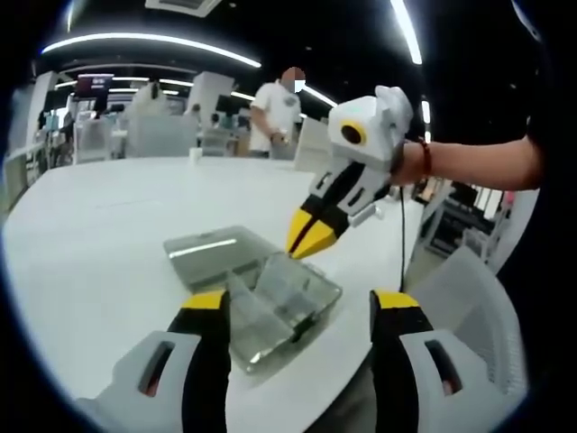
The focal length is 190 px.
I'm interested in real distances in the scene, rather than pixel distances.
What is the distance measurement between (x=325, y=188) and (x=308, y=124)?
43.89 inches

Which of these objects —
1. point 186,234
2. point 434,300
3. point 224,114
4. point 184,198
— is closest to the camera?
point 434,300

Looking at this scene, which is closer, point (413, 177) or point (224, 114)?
point (413, 177)

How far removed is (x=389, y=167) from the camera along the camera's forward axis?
0.577 feet

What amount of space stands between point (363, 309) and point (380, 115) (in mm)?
278

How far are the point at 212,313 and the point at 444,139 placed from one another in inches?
245.33

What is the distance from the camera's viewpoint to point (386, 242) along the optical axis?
1.753 feet

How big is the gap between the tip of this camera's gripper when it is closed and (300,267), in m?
0.16

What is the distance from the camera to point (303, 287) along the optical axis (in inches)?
9.22

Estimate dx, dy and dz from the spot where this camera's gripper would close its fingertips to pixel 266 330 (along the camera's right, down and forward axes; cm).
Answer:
(-2.7, 6.7, 3.4)

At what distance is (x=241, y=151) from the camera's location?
4175 millimetres

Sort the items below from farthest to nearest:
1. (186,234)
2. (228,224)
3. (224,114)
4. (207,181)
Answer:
(224,114), (207,181), (228,224), (186,234)

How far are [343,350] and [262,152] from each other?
1638 millimetres

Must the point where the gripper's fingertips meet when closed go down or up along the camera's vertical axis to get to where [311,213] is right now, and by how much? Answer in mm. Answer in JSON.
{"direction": "up", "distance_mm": 47}

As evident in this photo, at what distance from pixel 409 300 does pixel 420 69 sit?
4096mm

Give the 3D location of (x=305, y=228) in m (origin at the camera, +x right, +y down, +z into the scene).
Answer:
(0.009, 0.019, 0.195)

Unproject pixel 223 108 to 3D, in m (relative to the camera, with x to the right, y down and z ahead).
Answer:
(-1.586, -2.189, 3.511)

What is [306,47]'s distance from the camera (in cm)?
287.7

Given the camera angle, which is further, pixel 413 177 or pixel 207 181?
pixel 207 181

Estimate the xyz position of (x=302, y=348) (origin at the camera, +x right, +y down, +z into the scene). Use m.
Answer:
(0.007, 0.168, 0.188)

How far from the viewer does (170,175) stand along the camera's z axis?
62.0 cm

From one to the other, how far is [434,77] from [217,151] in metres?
4.21

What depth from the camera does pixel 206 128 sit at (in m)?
2.59

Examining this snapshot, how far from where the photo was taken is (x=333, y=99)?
458.2cm

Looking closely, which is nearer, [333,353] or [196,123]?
[333,353]

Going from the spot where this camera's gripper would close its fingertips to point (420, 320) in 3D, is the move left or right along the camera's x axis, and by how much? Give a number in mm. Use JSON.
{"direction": "right", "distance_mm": 61}

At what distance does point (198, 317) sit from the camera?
0.235ft
